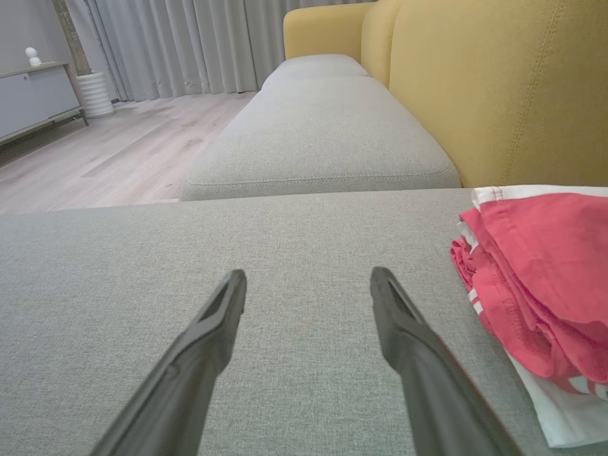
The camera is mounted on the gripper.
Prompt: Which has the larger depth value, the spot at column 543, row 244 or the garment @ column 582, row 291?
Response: It's the spot at column 543, row 244.

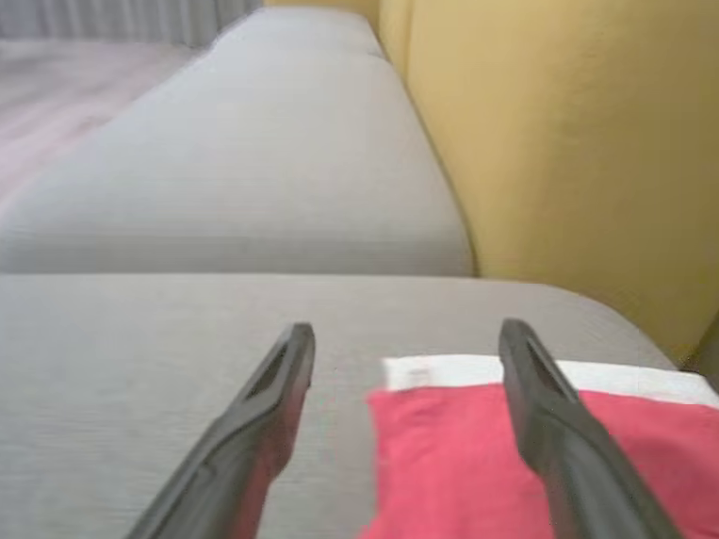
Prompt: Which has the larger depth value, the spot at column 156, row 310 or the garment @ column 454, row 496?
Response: It's the spot at column 156, row 310.

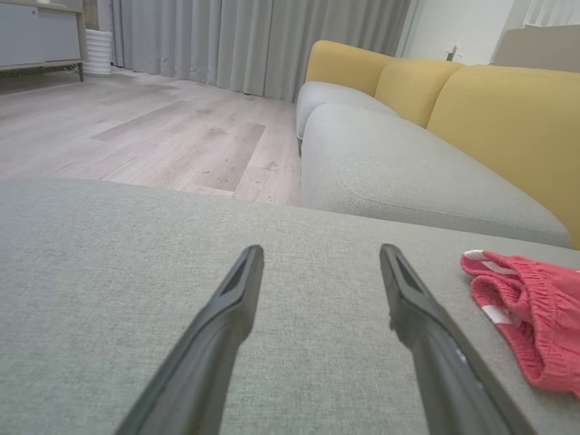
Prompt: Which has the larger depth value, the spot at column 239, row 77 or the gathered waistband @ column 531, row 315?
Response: It's the spot at column 239, row 77.

